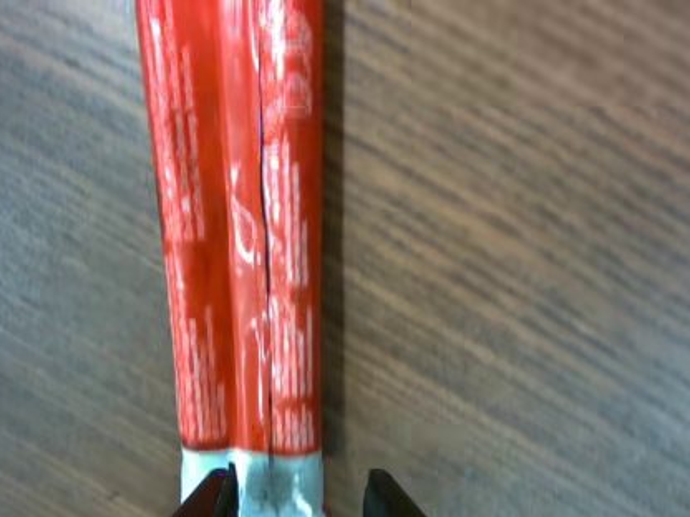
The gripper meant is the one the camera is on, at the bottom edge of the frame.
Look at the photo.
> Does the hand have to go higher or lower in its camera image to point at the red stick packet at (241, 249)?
Up.
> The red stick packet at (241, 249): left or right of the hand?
Left.
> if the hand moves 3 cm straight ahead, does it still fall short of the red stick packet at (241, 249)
No.
